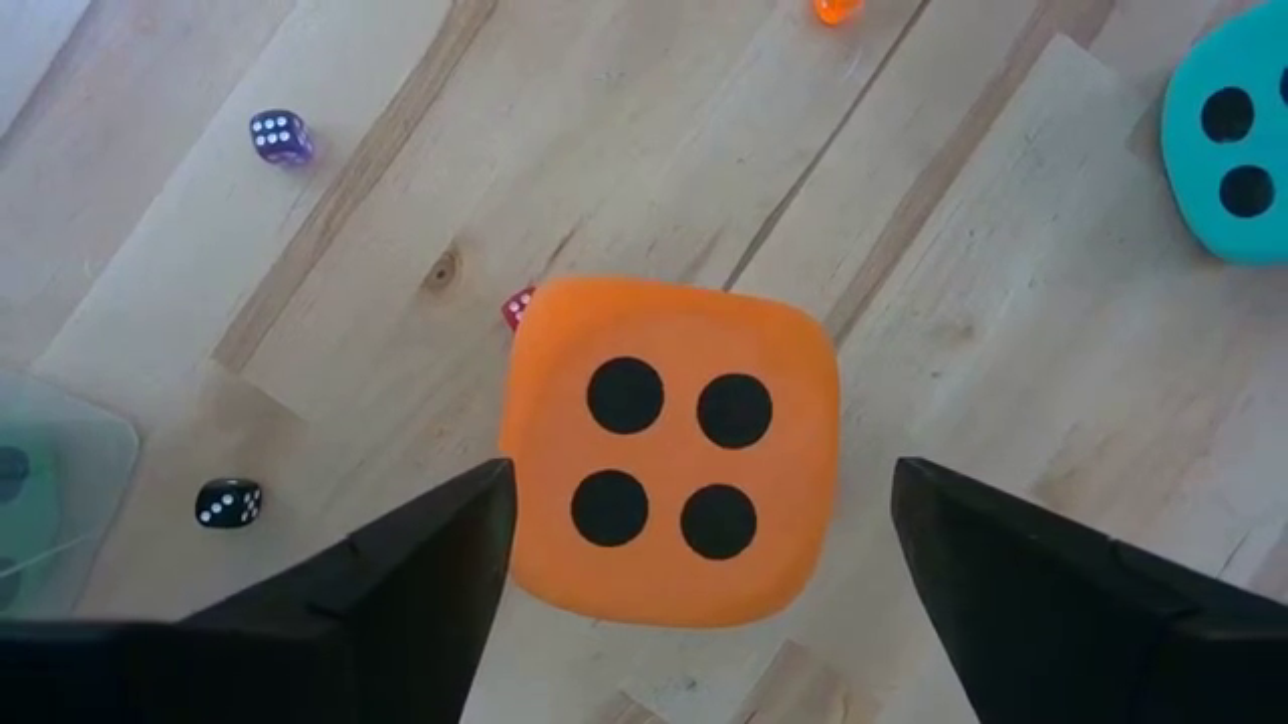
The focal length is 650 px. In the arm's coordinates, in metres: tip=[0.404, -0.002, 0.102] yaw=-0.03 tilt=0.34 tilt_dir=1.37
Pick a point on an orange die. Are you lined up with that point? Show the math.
Orange die: at (673, 429)
Spot straight below the gripper: (685, 451)
Gap right in the image ~ -0.003 m
Gap up in the image ~ 0.005 m
Image right, in the arm's axes = (cos(yaw), sin(yaw)) = (cos(-0.03), sin(-0.03)) = (1.000, -0.030)
Image up, in the arm's axes = (-sin(yaw), cos(yaw)) = (0.030, 1.000)
Move = gap right * image right + gap up * image up = -0.003 * (1.000, -0.030) + 0.005 * (0.030, 1.000) = (-0.003, 0.005) m
Goal = tip + move = (0.404, -0.002) + (-0.003, 0.005) = (0.401, 0.003) m
Distance to move = sqrt((-0.003)**2 + 0.005**2) = 0.006 m
Lined up (within 0.02 m)? 0.006 < 0.02, so yes
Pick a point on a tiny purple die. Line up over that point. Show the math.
Tiny purple die: at (278, 133)
Spot straight below the gripper: (685, 451)
Gap right in the image ~ -0.122 m
Gap up in the image ~ 0.092 m
Image right, in the arm's axes = (cos(yaw), sin(yaw)) = (cos(-0.03), sin(-0.03)) = (1.000, -0.030)
Image up, in the arm's axes = (-sin(yaw), cos(yaw)) = (0.030, 1.000)
Move = gap right * image right + gap up * image up = -0.122 * (1.000, -0.030) + 0.092 * (0.030, 1.000) = (-0.119, 0.096) m
Goal = tip + move = (0.404, -0.002) + (-0.119, 0.096) = (0.285, 0.094) m
Distance to move = sqrt((-0.119)**2 + 0.096**2) = 0.153 m
Lined up already (within 0.02 m)? 0.153 >= 0.02, so no
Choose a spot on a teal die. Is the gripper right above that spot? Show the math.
Teal die: at (1228, 91)
Spot straight below the gripper: (685, 451)
Gap right in the image ~ 0.180 m
Gap up in the image ~ 0.106 m
Image right, in the arm's axes = (cos(yaw), sin(yaw)) = (cos(-0.03), sin(-0.03)) = (1.000, -0.030)
Image up, in the arm's axes = (-sin(yaw), cos(yaw)) = (0.030, 1.000)
Move = gap right * image right + gap up * image up = 0.180 * (1.000, -0.030) + 0.106 * (0.030, 1.000) = (0.183, 0.101) m
Goal = tip + move = (0.404, -0.002) + (0.183, 0.101) = (0.587, 0.099) m
Distance to move = sqrt(0.183**2 + 0.101**2) = 0.209 m
Lined up (within 0.02 m)? 0.209 >= 0.02, so no
